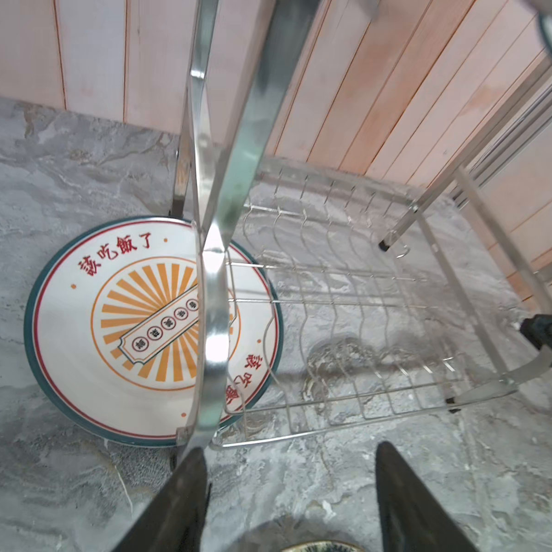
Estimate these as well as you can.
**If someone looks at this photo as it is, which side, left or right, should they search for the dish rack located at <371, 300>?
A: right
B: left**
A

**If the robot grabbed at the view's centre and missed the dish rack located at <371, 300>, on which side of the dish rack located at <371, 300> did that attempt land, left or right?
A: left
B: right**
A

